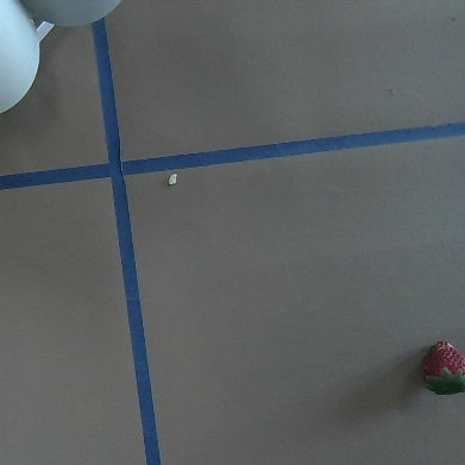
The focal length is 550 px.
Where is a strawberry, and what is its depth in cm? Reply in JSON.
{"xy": [445, 365], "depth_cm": 37.6}
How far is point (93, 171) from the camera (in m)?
0.39
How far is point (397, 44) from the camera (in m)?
0.40
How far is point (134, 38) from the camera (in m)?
0.39
